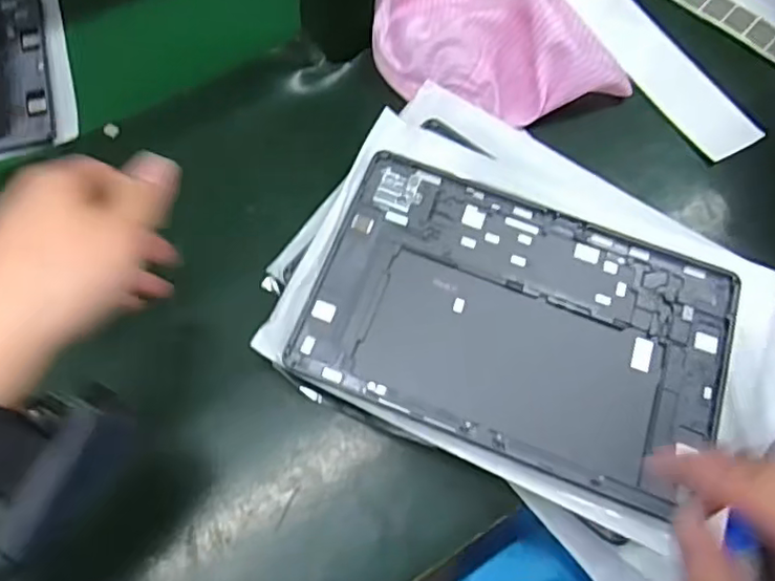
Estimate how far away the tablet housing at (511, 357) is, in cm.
40.9
